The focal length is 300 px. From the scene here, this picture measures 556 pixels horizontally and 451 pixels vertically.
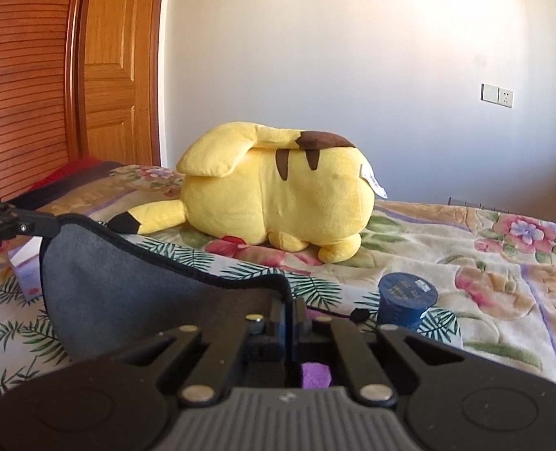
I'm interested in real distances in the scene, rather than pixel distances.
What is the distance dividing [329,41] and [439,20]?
1.856ft

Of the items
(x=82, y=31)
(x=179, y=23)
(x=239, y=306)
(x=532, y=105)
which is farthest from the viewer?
(x=179, y=23)

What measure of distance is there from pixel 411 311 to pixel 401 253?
284 millimetres

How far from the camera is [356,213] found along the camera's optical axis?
0.496 meters

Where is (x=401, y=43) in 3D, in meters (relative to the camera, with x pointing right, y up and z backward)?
(0.574, 0.866, -1.157)

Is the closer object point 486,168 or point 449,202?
point 486,168

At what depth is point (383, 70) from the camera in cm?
124.4

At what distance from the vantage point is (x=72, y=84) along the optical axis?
0.721 meters

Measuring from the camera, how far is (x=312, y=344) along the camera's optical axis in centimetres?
8.9

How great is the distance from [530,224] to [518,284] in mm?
293

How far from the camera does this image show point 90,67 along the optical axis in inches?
46.93

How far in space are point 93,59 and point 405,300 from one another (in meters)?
1.710

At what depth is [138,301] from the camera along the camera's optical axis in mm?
185

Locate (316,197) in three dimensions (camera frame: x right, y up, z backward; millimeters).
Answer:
(63, 47, -504)

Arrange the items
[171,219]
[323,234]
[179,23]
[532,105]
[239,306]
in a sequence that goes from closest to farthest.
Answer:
[239,306] → [323,234] → [171,219] → [532,105] → [179,23]

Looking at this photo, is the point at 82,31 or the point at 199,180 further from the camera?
the point at 82,31

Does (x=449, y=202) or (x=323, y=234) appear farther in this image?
(x=449, y=202)

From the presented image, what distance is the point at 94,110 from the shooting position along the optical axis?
130.3 centimetres

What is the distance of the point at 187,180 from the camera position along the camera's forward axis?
0.571m

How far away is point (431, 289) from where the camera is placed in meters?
0.302

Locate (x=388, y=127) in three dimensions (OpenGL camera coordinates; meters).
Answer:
(0.528, 0.477, -1.346)

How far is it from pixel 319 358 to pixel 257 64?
165.3cm

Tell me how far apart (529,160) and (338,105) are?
3.357 ft
